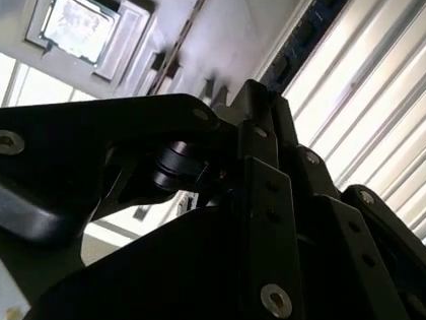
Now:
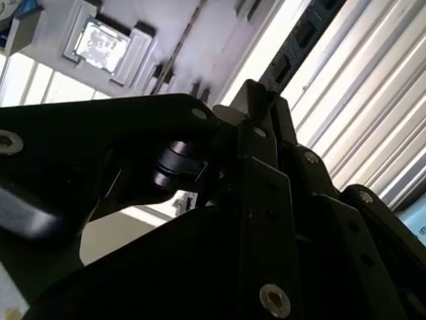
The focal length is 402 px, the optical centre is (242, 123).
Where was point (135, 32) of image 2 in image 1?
[126, 5]
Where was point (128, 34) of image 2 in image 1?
[116, 8]
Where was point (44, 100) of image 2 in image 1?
[6, 100]
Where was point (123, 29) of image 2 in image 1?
[108, 2]
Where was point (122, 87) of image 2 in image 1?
[109, 84]
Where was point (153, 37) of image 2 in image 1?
[151, 13]
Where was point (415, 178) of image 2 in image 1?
out of view
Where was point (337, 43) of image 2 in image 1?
[403, 23]
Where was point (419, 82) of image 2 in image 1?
out of view
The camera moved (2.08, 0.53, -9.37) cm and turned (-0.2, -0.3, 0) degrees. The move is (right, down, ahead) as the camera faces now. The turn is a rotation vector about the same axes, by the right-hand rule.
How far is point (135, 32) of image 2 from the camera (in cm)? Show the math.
Match in image 1: (126, 5)
Lens distortion: small
Without the rotation = (126, 5) rotated by (0.2, 0.3, 0) degrees = (128, 4)
Disparity in y = 4 - 32 = -28 px
Pixels from centre = 4 - 123 = -119 px
Depth = (focal length * move down - pixels from centre * move ahead) / disparity = (402 * 0.53 - (-119) * (-9.37)) / (-28) = (213.06 - 1115.03) / (-28) = -901.97 / (-28) = 32.2 cm
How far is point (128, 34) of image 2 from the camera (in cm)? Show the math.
Match in image 1: (116, 8)
Lens distortion: small
Without the rotation = (116, 8) rotated by (0.2, 0.3, 0) degrees = (118, 7)
Disparity in y = 7 - 34 = -27 px
Pixels from centre = 7 - 123 = -116 px
Depth = (focal length * move down - pixels from centre * move ahead) / disparity = (402 * 0.53 - (-116) * (-9.37)) / (-27) = (213.06 - 1086.92) / (-27) = -873.86 / (-27) = 32.4 cm
